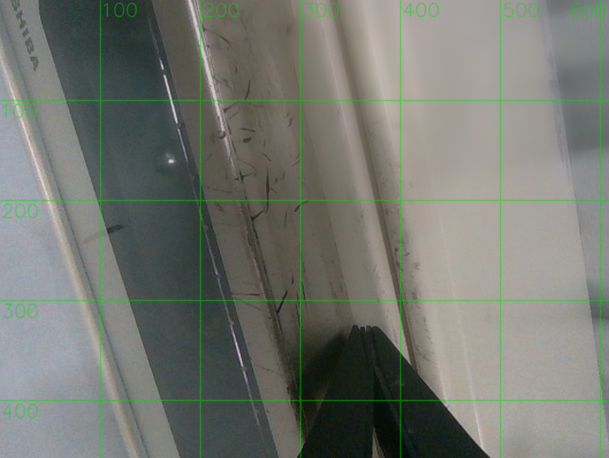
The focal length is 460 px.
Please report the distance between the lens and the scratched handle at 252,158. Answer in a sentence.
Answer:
The scratched handle at 252,158 lies at roughly 8.5 cm from the camera.
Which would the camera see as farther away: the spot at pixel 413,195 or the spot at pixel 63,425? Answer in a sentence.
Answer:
Of the spot at pixel 413,195 and the spot at pixel 63,425, the camera is farther from the spot at pixel 63,425.
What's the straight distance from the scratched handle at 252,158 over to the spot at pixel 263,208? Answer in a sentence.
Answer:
The distance separating the scratched handle at 252,158 and the spot at pixel 263,208 is roughly 0.9 cm.
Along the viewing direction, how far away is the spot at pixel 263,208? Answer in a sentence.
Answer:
Along the camera's viewing axis, the spot at pixel 263,208 is 8.6 cm out.
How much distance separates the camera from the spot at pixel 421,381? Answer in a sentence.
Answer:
The spot at pixel 421,381 sits 7.8 cm from the camera.
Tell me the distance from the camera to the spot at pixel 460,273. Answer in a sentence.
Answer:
The spot at pixel 460,273 has a depth from the camera of 11.6 cm.
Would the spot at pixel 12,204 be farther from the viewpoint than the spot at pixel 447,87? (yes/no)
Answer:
Yes
